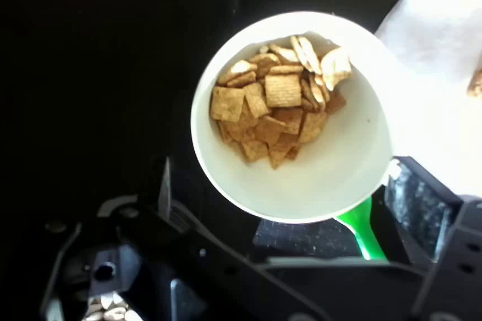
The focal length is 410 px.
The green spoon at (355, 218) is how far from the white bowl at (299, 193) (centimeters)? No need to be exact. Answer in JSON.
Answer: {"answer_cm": 7}
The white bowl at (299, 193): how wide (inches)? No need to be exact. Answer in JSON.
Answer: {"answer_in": 4}
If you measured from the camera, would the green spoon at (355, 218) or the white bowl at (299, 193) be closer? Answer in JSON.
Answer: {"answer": "white bowl"}
